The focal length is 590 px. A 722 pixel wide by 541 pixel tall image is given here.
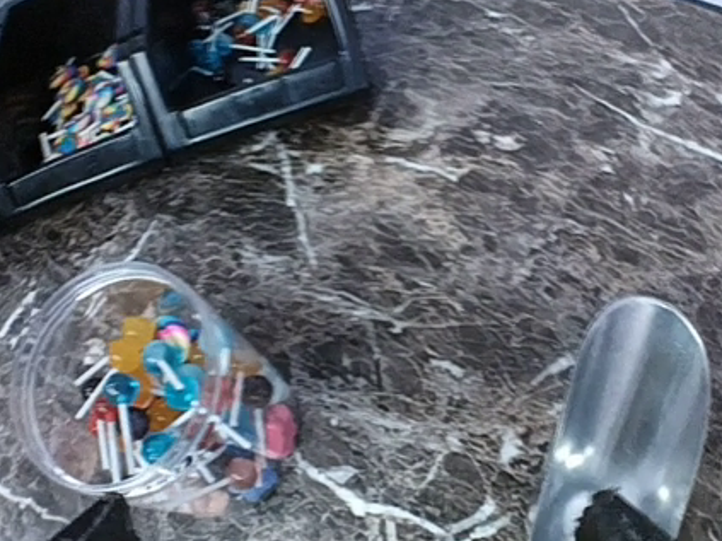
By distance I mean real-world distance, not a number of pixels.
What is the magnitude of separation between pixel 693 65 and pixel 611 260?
15.7cm

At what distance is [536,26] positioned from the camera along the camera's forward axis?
34.8 centimetres

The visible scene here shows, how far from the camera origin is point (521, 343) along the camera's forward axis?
26.2 cm

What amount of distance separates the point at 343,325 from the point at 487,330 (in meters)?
0.069

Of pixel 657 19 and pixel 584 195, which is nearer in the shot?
pixel 584 195

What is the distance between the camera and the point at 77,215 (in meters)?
0.347

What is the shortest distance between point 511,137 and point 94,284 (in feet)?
0.747

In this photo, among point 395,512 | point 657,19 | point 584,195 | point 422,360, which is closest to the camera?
point 395,512

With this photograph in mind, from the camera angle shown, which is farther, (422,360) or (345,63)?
(345,63)

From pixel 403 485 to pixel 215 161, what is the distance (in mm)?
217

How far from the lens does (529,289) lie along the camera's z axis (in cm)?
27.3

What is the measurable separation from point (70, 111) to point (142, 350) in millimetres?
247

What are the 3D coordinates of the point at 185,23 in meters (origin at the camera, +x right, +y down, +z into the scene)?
(-0.127, -0.177, 0.381)

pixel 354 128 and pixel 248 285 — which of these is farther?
pixel 354 128

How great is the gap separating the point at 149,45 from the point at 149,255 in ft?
0.392

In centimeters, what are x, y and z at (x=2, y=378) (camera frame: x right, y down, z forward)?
(-21.5, 6.8, 30.4)

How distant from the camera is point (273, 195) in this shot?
0.324 metres

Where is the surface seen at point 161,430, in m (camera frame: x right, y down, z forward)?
(-0.079, 0.064, 0.217)

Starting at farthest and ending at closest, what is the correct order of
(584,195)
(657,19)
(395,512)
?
(657,19) → (584,195) → (395,512)

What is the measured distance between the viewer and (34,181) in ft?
1.023

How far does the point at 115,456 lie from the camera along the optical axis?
0.682 ft

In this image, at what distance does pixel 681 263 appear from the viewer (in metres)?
0.262

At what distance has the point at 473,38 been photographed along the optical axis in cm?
35.2
